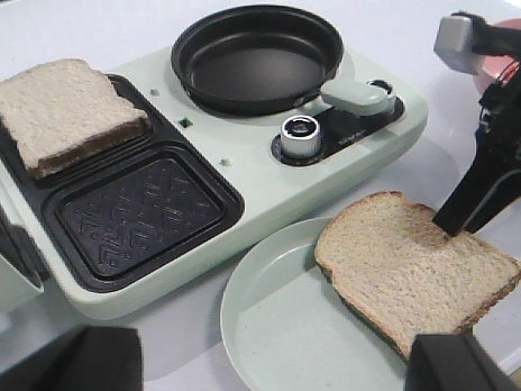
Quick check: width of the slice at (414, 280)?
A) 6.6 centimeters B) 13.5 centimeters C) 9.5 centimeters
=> C)
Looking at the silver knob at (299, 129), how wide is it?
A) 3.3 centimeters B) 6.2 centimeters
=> A)
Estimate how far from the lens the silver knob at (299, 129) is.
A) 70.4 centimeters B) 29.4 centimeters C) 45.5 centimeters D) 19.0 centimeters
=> C)
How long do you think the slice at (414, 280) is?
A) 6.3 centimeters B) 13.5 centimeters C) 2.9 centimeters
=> B)
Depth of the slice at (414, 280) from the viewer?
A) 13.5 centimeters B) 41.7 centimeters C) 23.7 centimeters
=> B)
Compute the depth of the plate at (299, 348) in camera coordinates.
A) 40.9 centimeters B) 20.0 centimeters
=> A)
